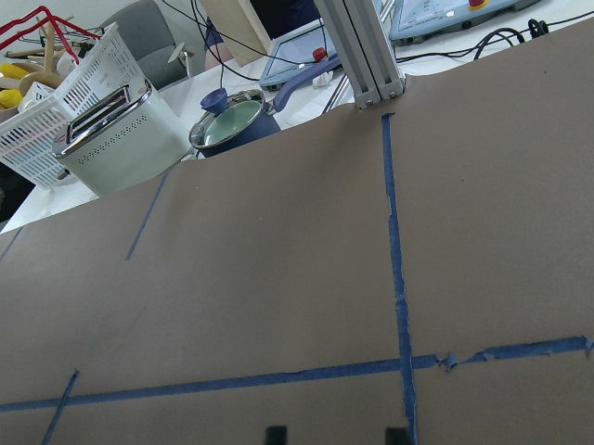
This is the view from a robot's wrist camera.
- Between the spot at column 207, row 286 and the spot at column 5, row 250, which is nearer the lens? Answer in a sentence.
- I'd say the spot at column 207, row 286.
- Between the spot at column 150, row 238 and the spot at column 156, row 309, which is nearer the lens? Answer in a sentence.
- I'd say the spot at column 156, row 309.
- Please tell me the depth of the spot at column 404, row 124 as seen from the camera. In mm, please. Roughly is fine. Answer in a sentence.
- That's 537 millimetres.
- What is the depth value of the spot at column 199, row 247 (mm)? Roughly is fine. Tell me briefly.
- Maybe 570 millimetres.
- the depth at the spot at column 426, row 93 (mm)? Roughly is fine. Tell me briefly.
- Maybe 559 millimetres.
